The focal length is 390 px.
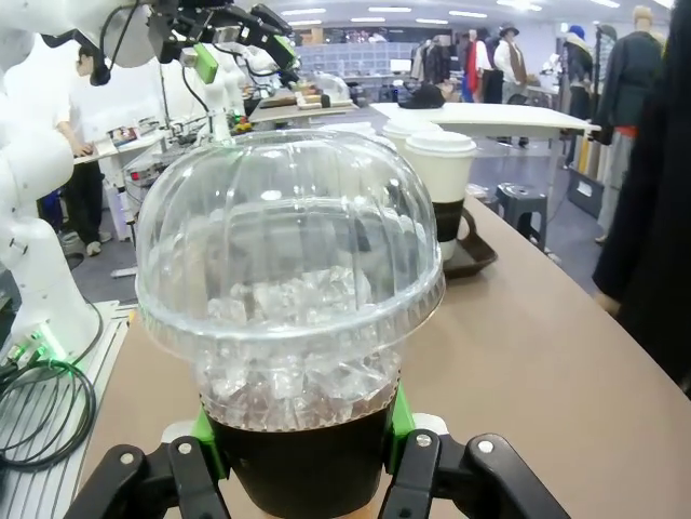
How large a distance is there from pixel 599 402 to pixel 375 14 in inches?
232.70

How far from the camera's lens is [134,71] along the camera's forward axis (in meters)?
1.911

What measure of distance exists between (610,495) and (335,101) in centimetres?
218.7

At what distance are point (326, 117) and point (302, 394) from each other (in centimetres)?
217.5

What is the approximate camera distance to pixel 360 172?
7.9 centimetres

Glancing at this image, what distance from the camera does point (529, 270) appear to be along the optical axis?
50.5 cm

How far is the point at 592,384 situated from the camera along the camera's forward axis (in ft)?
1.058

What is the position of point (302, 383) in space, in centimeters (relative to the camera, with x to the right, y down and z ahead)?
(-1.0, 2.6, 8.6)

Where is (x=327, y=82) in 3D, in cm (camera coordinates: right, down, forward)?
(-11.3, -113.9, 220.8)

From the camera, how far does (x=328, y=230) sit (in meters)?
0.077

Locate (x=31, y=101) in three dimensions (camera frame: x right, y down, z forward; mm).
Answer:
(-2491, -1331, 2153)

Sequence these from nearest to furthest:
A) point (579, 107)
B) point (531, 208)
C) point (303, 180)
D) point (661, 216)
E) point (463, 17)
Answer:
point (303, 180), point (661, 216), point (531, 208), point (579, 107), point (463, 17)

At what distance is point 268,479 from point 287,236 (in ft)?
0.240

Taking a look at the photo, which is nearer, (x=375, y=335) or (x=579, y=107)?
(x=375, y=335)

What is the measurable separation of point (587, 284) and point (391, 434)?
2.334m

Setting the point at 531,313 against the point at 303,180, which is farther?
the point at 531,313

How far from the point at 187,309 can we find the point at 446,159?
41.4 cm

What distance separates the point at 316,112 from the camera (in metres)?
1.942

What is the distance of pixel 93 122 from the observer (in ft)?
5.874

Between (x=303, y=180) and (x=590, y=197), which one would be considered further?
(x=590, y=197)

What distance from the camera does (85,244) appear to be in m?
2.755

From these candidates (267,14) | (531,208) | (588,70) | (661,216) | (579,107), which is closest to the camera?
(267,14)

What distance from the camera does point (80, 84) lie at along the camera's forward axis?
1782mm
